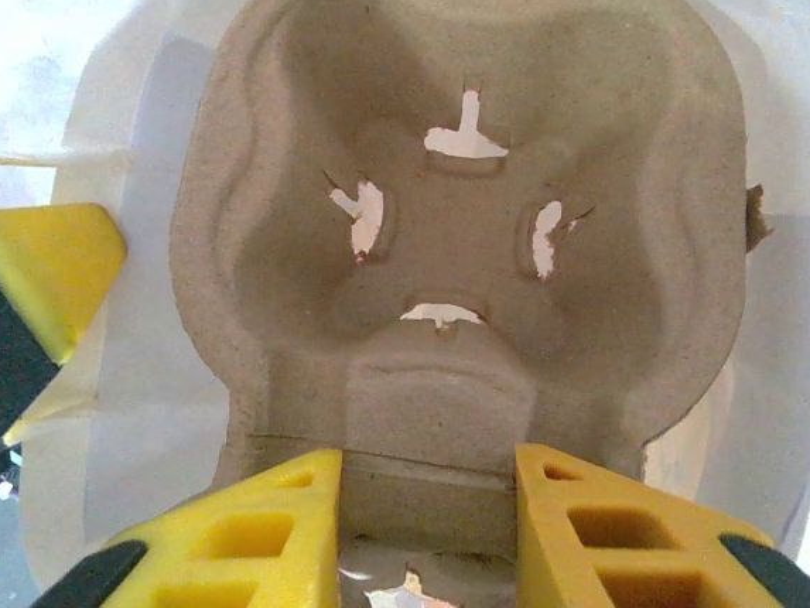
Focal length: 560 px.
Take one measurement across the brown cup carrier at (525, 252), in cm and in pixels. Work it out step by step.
True size ≈ 10.3 cm
Edges: (173, 224), (744, 270)
Size in pixels = √((744 − 173)² + (270 − 224)²) = 573 px
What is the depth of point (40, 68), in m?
0.431
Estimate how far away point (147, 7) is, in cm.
40.8
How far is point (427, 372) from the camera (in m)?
0.095
